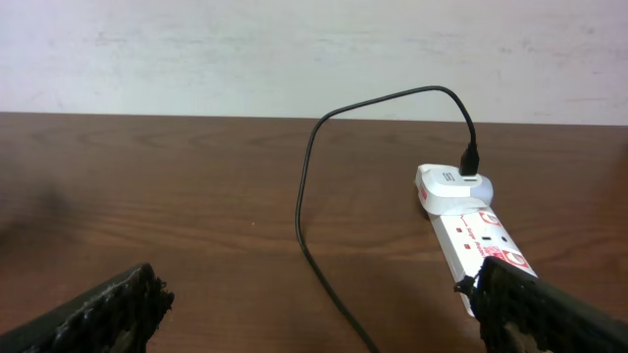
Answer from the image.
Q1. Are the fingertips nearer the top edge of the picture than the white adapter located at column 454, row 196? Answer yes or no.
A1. no

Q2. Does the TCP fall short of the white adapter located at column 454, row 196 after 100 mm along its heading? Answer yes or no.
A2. yes

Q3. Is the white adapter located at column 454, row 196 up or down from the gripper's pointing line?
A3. down

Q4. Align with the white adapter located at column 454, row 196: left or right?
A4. right

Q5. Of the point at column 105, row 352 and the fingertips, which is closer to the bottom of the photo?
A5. the point at column 105, row 352

